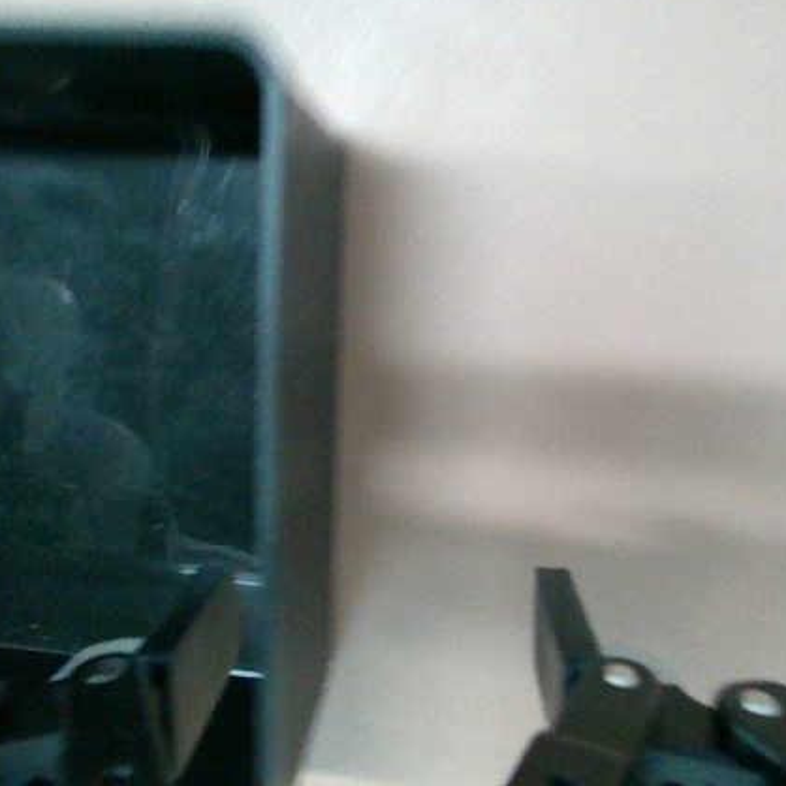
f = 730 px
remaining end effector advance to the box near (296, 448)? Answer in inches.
1.8 in ahead.

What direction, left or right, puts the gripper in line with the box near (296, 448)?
For the box near (296, 448), it's left.

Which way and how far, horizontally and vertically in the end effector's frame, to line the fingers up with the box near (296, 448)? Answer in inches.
It's 1.1 in to the left and 0.9 in up in the gripper's frame.

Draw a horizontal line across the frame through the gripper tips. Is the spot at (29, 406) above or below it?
The spot at (29, 406) appears above the gripper tips in the frame.

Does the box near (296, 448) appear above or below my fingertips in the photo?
The box near (296, 448) appears above the fingertips in the photo.

